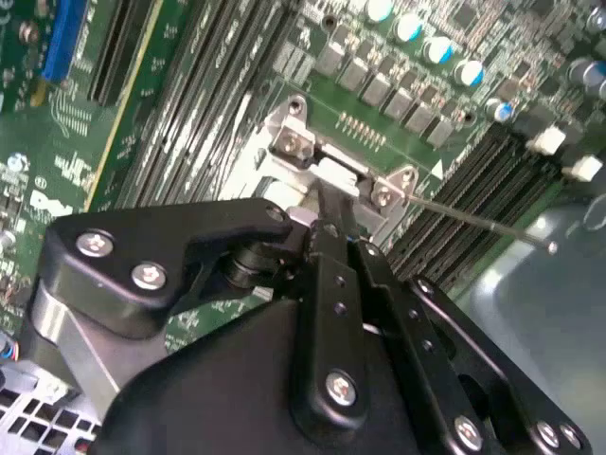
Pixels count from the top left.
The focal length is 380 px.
Prompt: Which is the more distant of the point at [33, 215] and the point at [210, 202]?
Response: point at [33, 215]

Prompt: How far off is the point at [547, 165] from whoever took this picture (millimetres)? Digits only.
Response: 160

Prompt: Compute the depth of the point at [37, 342] in camera coordinates. (Unit: millimetres) Digits only.
Response: 76

Prompt: The point at [197, 137] and the point at [403, 254]: which of them is farther from the lens?
Response: point at [403, 254]

Prompt: How far is the point at [479, 183] from me, looking through this camera (millimetres)? Digits only.
Response: 165

